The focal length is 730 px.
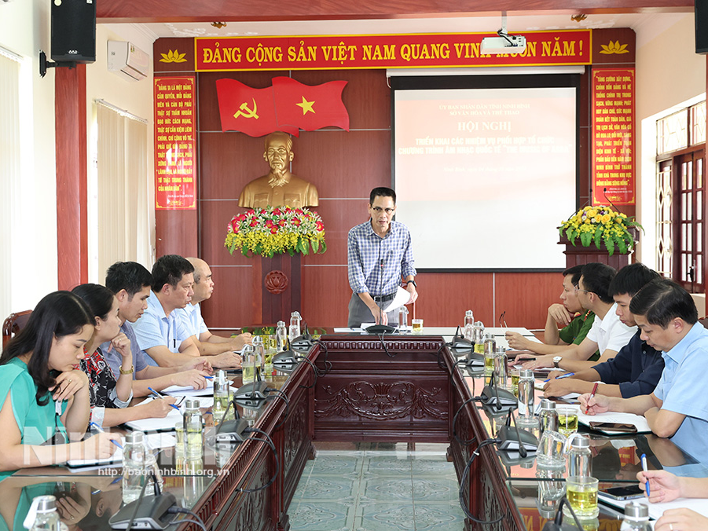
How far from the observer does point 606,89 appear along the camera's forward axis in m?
7.57

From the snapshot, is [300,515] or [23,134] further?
[23,134]

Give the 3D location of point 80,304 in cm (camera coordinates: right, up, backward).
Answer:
(-80, -11, -211)

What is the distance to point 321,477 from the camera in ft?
13.1

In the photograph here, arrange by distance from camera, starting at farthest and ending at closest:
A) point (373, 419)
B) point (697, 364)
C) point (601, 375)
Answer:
point (373, 419), point (601, 375), point (697, 364)

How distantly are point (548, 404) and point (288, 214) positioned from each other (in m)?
4.83

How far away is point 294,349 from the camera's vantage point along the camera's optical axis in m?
3.90

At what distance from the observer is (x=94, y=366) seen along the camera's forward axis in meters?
2.72

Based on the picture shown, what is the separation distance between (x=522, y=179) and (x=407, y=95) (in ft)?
4.90

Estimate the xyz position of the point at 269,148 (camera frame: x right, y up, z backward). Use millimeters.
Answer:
(-882, 1220, -7553)

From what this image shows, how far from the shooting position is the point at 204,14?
5183mm

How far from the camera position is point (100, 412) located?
7.51 ft

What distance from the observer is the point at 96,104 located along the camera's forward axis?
6.17 metres

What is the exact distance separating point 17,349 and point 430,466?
2.74 meters

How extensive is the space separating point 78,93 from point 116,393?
3.06 meters

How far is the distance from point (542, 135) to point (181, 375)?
5760 millimetres

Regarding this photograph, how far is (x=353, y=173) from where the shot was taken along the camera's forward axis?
784 centimetres

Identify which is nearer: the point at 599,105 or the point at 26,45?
the point at 26,45

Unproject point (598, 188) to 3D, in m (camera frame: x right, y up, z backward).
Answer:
(2.53, 0.79, -7.58)

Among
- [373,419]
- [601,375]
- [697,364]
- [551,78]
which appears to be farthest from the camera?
[551,78]

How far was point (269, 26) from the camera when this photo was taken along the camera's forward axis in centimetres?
737

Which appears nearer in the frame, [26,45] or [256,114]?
[26,45]

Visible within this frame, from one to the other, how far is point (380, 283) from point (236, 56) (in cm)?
366
